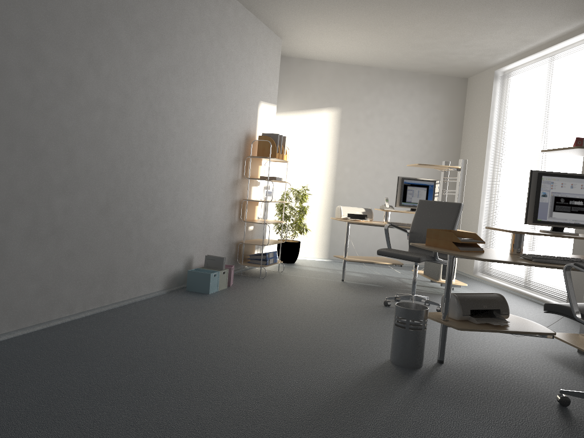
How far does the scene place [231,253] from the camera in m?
5.86

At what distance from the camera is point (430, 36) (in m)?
6.03

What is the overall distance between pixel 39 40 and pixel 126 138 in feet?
3.26

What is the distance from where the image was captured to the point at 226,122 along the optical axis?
5.42 metres

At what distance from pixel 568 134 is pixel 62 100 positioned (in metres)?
5.20

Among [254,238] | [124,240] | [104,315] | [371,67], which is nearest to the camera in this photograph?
[104,315]

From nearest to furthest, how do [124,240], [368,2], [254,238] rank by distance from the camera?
[124,240]
[368,2]
[254,238]

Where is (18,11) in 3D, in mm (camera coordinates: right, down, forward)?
(-1574, -1197, 2912)

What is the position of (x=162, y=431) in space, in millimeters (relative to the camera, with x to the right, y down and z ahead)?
(-533, 873, 2078)

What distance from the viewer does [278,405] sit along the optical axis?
7.95 ft

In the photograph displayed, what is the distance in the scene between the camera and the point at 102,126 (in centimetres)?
366

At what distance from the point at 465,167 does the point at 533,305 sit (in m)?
1.72

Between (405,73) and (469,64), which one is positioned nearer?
(469,64)

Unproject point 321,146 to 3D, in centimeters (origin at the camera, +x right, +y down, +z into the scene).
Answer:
(44, -110, 763)

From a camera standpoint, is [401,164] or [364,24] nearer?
[364,24]

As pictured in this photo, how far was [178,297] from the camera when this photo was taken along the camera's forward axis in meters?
4.48

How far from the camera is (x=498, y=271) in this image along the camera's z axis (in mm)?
6910

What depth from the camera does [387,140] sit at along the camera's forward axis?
7.75 metres

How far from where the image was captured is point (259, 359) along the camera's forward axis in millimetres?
3055

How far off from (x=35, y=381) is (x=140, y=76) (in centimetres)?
246

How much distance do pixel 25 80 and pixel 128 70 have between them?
38.0 inches

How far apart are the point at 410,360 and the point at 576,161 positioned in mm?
3704

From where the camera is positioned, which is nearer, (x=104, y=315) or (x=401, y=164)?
(x=104, y=315)
